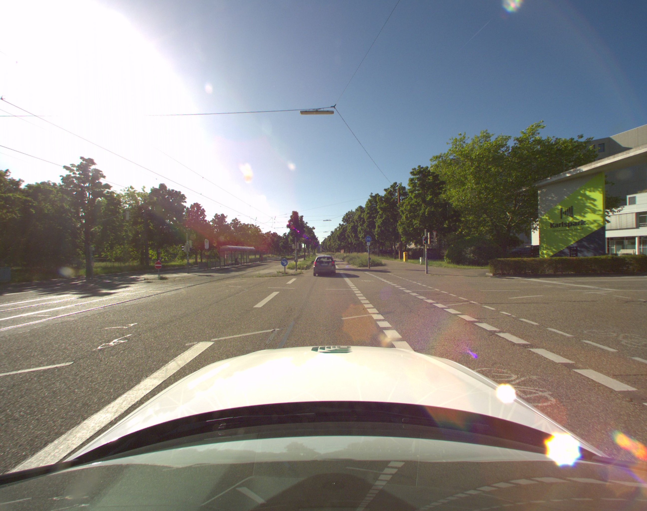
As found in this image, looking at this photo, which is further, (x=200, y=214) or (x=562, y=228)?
(x=200, y=214)

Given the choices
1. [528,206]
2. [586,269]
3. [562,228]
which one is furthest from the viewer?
[528,206]

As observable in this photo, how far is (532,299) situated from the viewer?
7753 millimetres

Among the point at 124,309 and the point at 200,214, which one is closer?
the point at 124,309

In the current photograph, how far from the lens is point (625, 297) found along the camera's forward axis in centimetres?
789

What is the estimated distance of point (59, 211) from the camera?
2525cm

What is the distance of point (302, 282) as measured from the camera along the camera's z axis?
13.9 meters

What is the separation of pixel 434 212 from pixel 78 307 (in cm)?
2543

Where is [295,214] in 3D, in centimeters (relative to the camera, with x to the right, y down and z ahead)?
(-384, -460, 2873)

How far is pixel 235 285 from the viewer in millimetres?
12815

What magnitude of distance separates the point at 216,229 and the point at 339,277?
54.4m

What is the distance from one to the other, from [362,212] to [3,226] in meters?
54.8

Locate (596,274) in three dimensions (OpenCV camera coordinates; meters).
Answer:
(16.94, 1.26, 15.28)

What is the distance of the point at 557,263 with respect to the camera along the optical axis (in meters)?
15.7

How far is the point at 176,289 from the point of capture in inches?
469

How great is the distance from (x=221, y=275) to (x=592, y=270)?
1052 inches

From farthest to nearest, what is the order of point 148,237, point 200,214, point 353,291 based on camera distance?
point 200,214
point 148,237
point 353,291

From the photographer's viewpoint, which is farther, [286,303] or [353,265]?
[353,265]

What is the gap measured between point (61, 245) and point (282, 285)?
28.7 metres

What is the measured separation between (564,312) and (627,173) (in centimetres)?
9476

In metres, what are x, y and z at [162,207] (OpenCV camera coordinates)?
(-26.44, -7.26, 38.58)

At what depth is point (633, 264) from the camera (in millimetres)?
15478

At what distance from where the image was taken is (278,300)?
844 centimetres
